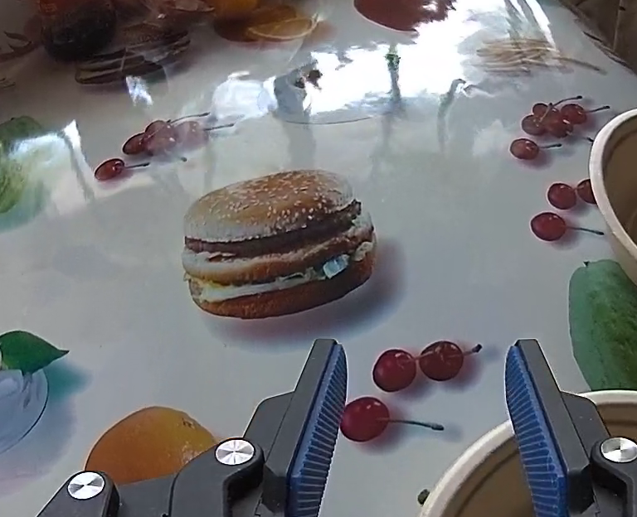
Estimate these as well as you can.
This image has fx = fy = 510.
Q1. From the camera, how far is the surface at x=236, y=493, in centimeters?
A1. 7.7 centimeters

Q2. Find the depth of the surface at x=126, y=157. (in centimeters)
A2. 28.1 centimeters

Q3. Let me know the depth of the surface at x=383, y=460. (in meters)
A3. 0.188 meters

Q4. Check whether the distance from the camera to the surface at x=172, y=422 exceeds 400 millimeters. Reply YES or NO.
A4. NO

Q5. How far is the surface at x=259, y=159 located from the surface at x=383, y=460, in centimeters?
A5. 16.9 centimeters

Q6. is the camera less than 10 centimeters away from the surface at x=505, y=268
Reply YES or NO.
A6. NO

